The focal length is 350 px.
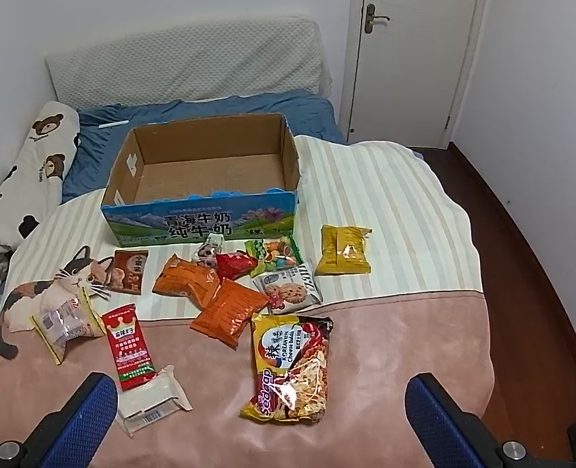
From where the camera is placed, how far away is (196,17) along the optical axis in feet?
4.66

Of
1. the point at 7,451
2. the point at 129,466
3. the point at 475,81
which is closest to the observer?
the point at 7,451

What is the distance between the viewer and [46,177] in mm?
1110

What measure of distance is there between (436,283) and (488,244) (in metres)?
1.40

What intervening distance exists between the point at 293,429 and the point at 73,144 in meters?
1.45

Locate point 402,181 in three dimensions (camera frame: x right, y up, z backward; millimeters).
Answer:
(228, 107, -664)

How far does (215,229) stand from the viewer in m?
0.56

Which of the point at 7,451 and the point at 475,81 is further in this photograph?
the point at 475,81

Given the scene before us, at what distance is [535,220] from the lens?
1525 mm

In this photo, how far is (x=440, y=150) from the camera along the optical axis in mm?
2217

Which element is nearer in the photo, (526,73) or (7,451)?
(7,451)

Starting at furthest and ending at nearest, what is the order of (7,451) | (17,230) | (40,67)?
(40,67) > (17,230) > (7,451)

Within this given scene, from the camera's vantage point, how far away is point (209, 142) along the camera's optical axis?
2.270 ft

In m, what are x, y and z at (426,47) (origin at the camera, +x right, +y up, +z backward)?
(0.806, 1.092, -1.695)

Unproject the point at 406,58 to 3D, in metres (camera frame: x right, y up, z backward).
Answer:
(0.687, 1.016, -1.739)

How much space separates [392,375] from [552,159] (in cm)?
159.9

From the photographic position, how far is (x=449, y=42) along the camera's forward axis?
1.68 meters

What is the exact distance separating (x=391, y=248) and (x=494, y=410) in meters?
1.01

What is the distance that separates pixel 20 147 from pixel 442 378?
66.29 inches

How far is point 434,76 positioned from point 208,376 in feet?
6.81

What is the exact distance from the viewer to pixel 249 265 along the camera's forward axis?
538 millimetres

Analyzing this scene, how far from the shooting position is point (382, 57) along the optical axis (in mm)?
1723

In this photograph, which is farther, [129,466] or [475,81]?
[475,81]
